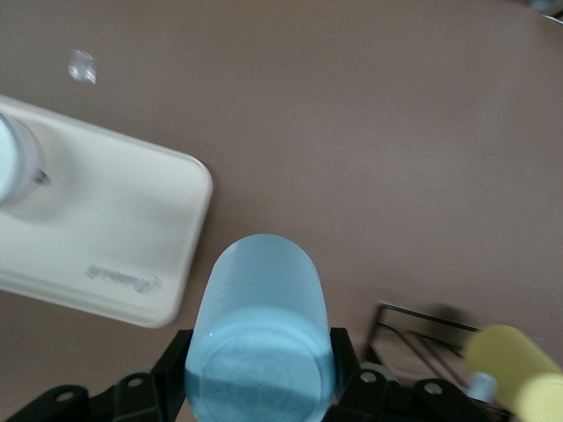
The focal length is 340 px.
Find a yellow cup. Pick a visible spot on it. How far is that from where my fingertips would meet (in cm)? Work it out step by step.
Where the fingertips would meet: pixel (262, 343), depth ≈ 16.4 cm
Yellow cup: pixel (517, 371), depth ≈ 32.9 cm
Ahead = object depth - fingertip depth = 32.9 - 16.4 = 16.5 cm
Right of the fingertips ≈ 23.8 cm
Down from the fingertips ≈ 9.0 cm
Straight-line distance = √(ahead² + right² + down²) = √(16.5² + 23.8² + 9.0²) = 30.3 cm
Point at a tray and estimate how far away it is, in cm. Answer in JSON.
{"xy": [106, 237], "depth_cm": 41.5}
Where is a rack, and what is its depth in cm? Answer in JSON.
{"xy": [422, 330], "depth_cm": 45.8}
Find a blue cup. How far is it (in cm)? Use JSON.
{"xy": [259, 326], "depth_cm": 11.8}
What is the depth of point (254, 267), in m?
0.160
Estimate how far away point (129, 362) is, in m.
0.437
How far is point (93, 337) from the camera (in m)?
0.431
